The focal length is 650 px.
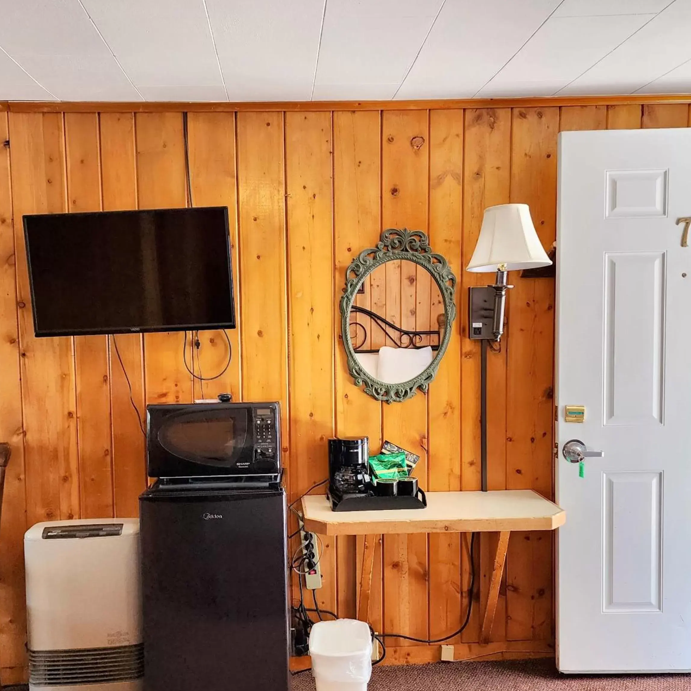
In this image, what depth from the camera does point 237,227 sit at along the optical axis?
2560 millimetres

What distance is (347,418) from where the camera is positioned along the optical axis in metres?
2.60

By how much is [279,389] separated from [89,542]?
0.90m

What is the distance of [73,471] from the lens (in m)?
2.52

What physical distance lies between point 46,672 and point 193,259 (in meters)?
1.59

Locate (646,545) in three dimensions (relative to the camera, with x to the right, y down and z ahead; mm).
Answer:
(1148, 765, 2493)

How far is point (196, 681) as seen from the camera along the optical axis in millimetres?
2032

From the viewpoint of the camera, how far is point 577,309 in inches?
98.6

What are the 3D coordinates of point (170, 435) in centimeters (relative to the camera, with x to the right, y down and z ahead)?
(-60, 31, 219)

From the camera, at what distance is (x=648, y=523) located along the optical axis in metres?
2.50

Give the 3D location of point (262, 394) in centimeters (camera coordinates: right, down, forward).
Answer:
(-33, 20, 258)

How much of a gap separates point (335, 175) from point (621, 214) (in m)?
1.09

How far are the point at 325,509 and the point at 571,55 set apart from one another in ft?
5.74

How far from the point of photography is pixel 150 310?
2.36 metres

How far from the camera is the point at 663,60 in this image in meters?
2.29

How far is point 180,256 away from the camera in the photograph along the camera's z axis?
7.71 ft

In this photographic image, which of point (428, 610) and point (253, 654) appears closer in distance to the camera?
point (253, 654)

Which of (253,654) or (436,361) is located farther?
(436,361)

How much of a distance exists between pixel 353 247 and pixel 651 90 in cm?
128

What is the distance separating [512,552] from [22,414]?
2.05m
